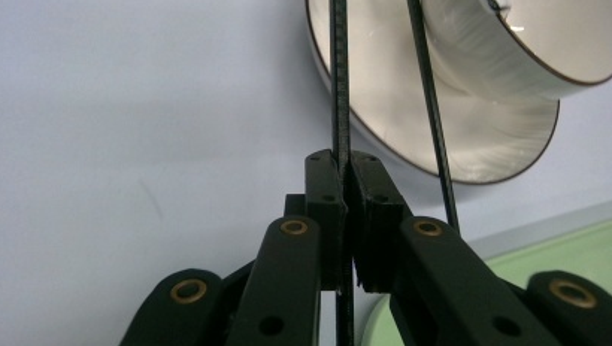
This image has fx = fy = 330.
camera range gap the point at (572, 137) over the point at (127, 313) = 12.4 cm
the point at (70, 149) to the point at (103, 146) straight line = 1.2 cm
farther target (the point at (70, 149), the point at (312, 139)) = The point at (312, 139)
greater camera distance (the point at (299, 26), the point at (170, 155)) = The point at (299, 26)
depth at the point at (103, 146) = 14.3 cm
